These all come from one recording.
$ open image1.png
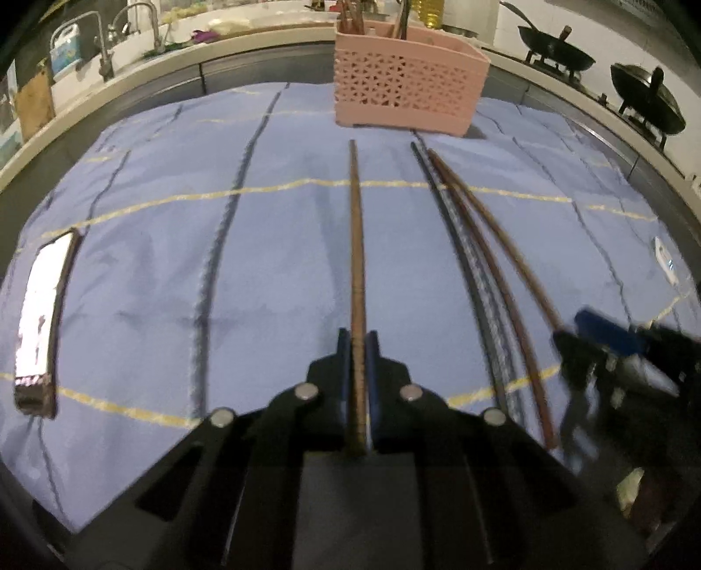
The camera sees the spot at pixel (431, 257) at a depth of 6in.
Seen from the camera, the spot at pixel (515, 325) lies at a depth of 5in.
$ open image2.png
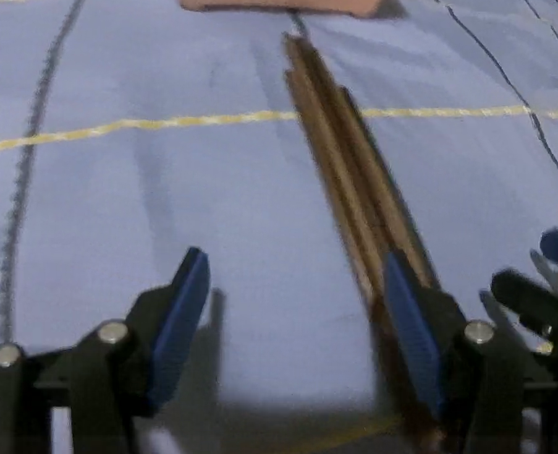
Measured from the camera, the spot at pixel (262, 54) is 8in away.
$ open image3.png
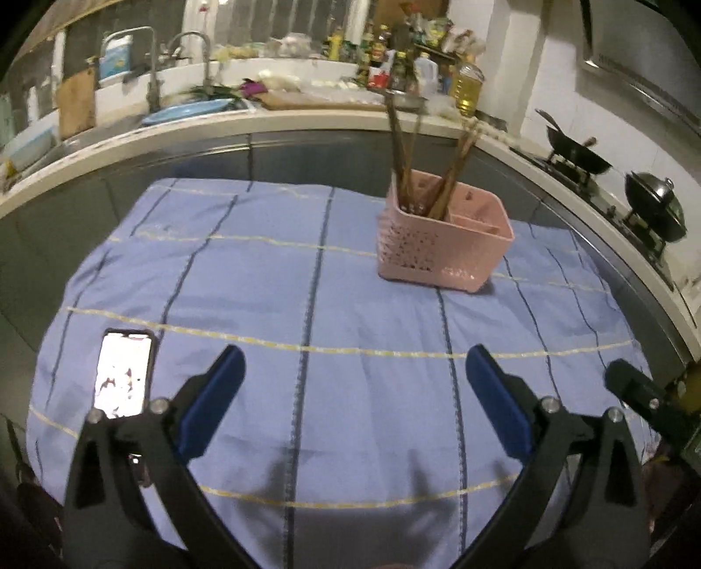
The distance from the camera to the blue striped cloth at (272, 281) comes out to 12in.
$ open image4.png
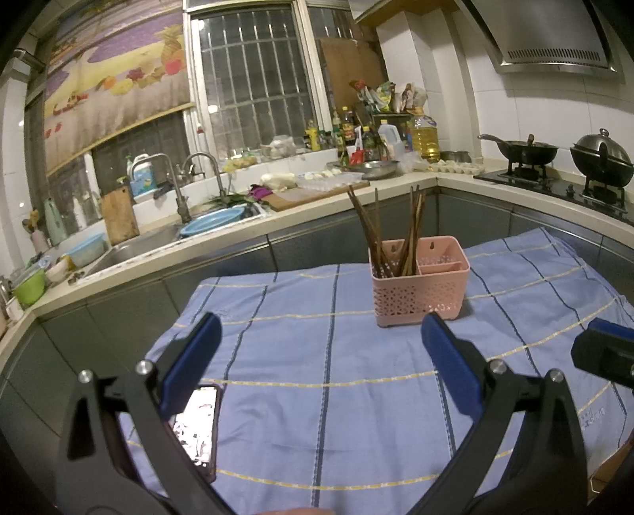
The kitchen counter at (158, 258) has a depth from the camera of 25in.
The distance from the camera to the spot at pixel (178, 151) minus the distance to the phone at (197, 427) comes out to 31in.
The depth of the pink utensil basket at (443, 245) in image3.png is 12in.
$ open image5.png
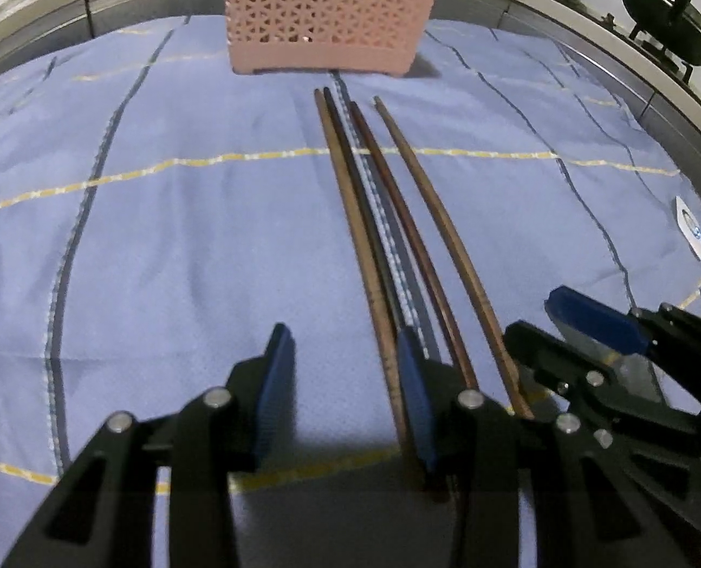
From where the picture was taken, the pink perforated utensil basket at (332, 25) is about 7in away.
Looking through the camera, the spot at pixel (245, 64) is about 8in away.
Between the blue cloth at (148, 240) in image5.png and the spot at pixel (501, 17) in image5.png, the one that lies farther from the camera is the spot at pixel (501, 17) in image5.png.
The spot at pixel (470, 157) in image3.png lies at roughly 33in from the camera.
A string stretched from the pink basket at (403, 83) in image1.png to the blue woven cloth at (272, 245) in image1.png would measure 8in.
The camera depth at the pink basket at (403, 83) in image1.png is 8in.
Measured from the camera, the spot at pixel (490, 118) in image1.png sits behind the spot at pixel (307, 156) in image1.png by 5in.
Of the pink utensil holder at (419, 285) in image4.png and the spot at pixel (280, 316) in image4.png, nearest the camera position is the pink utensil holder at (419, 285) in image4.png.
